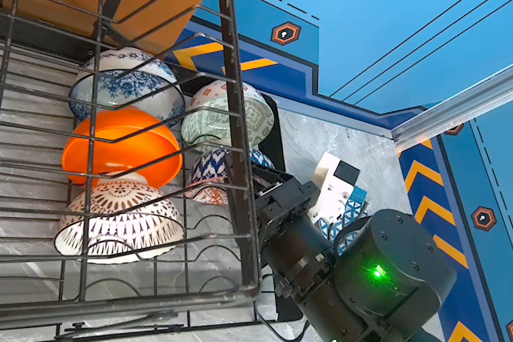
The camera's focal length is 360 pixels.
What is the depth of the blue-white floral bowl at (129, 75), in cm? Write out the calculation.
Real size: about 10.0 cm
Edges: (73, 85), (173, 83)
Apparent size = sqrt((173 - 73)^2 + (85 - 83)^2) = 100 px
Distance from the camera = focal length * real size / apparent size = 360 * 10.0 / 100 = 36.0 cm
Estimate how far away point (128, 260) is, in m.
0.387
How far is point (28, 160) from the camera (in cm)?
37.9
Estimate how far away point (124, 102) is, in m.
0.366
